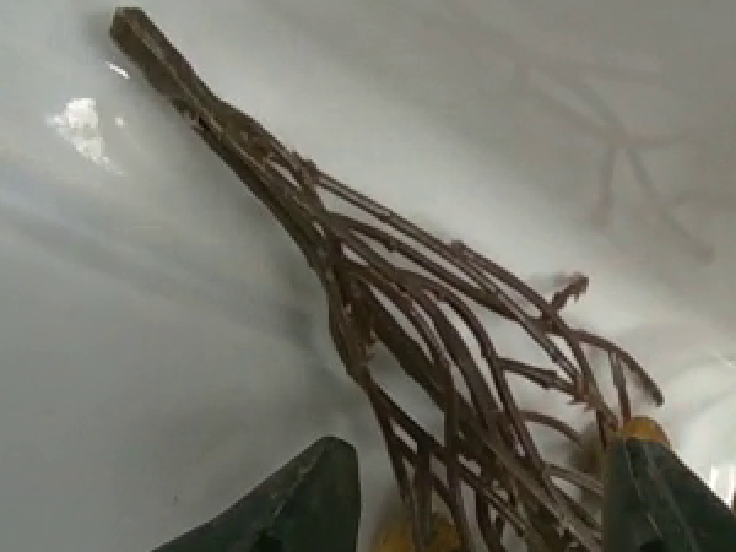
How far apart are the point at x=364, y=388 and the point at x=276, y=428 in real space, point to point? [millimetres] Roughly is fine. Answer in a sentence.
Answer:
From the point at x=364, y=388 to the point at x=276, y=428 it is 14 millimetres.
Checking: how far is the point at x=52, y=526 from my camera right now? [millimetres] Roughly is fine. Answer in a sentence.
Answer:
Judging by eye, the point at x=52, y=526 is 145 millimetres from the camera.
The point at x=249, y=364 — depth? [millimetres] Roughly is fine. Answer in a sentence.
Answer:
Relative to the camera, the point at x=249, y=364 sits at a depth of 154 millimetres.
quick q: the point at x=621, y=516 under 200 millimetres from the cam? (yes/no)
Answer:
Yes.
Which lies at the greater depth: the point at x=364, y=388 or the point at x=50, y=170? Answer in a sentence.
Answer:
From the camera's viewpoint, the farther of the point at x=364, y=388 and the point at x=50, y=170 is the point at x=364, y=388.
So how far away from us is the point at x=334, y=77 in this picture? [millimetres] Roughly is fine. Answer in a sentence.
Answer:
Relative to the camera, the point at x=334, y=77 sits at a depth of 156 millimetres.
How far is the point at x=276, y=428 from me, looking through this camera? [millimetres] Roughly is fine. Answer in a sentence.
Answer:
From the lens, the point at x=276, y=428 is about 159 millimetres away.
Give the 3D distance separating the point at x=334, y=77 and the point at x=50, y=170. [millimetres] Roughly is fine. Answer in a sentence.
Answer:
As the crow flies, the point at x=334, y=77 to the point at x=50, y=170 is 42 millimetres.
